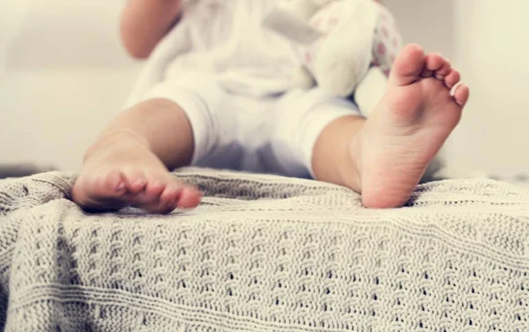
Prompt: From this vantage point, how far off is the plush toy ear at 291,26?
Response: 759 millimeters or so.

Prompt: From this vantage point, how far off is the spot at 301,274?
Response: 507 millimeters or so.

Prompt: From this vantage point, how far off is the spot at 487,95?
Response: 915 millimeters or so.

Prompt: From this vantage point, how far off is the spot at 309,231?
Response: 510 millimeters or so.

